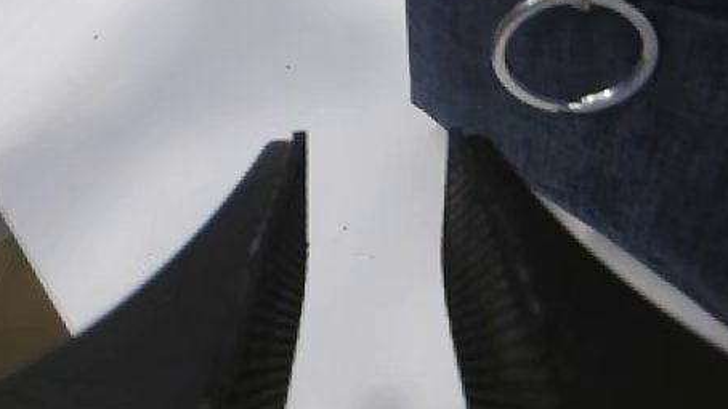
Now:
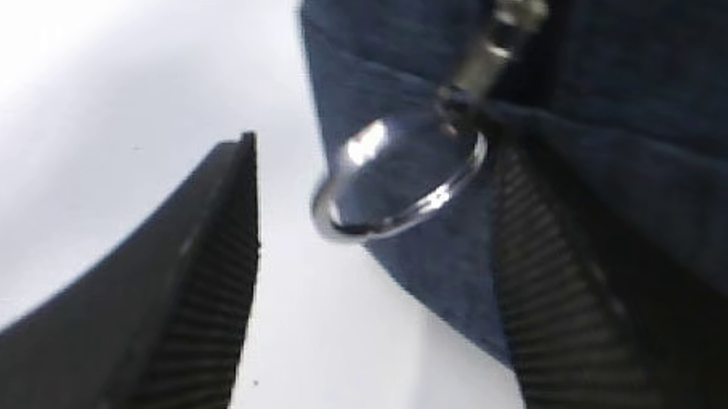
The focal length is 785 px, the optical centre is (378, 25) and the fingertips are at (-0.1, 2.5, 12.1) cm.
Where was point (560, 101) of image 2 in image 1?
out of view
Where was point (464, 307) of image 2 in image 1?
[522, 157]
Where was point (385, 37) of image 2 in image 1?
out of view
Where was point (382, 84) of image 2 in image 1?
out of view
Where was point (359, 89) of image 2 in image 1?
out of view
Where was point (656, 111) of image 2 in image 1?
out of view
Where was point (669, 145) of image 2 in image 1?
[693, 12]
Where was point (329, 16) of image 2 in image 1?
out of view
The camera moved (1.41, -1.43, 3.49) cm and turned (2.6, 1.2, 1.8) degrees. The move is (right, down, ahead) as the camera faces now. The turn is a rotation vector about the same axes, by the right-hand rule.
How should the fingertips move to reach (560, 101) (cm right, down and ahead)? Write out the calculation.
Same point in image 1: out of view, so can't triangulate
Depth by eye ≈ 10.6 cm
Right of the camera = (x - centre x) * depth / focal length = (560 - 378) * 10.6 / 785 = 2.5 cm
Down from the camera = (y - centre y) * depth / focal length = (101 - 25) * 10.6 / 785 = 1.0 cm
Offset = (right, down, depth) - fingertips = (2.5, 1.0, 10.6) - (-0.1, 2.5, 12.1) = (2.6, -1.5, -1.5) cm
Between the fingers? no
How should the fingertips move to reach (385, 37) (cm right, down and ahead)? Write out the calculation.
Same point in image 1: out of view, so can't triangulate
Depth by eye ≈ 11.9 cm
Right of the camera = (x - centre x) * depth / focal length = (385 - 378) * 11.9 / 785 = 0.1 cm
Down from the camera = (y - centre y) * depth / focal length = (37 - 25) * 11.9 / 785 = 0.2 cm
Offset = (right, down, depth) - fingertips = (0.1, 0.2, 11.9) - (-0.1, 2.5, 12.1) = (0.2, -2.3, -0.2) cm
Between the fingers? no
